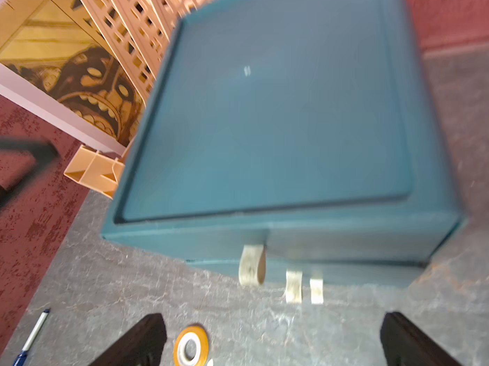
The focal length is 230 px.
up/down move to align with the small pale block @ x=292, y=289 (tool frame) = down by 6.3cm
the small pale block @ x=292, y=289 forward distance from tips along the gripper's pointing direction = 7.7cm
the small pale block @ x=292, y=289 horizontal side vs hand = right
